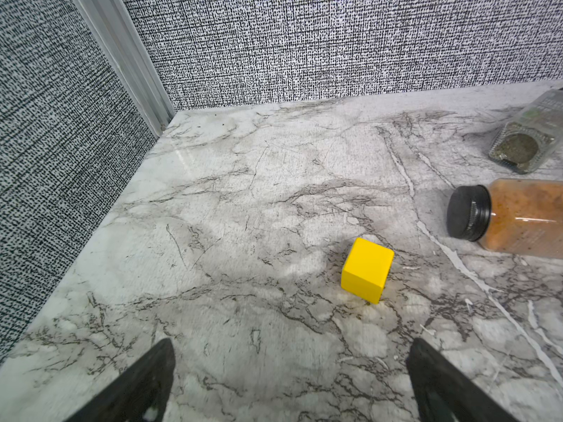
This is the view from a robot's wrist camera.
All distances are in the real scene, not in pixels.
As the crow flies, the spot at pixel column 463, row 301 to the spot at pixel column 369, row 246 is 8 cm.
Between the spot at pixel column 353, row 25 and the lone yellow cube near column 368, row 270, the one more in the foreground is the lone yellow cube near column 368, row 270.
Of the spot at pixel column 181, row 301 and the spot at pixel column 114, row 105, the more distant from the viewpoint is the spot at pixel column 114, row 105.
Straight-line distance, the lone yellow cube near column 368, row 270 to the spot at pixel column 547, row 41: 44 cm.
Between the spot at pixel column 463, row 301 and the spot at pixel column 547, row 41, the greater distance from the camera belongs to the spot at pixel column 547, row 41.
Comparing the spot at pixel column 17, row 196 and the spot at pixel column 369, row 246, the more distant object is the spot at pixel column 17, row 196.
